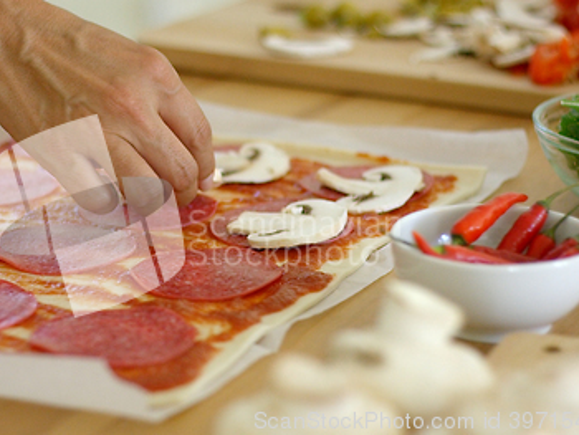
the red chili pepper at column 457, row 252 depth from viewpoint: 59.0 cm.
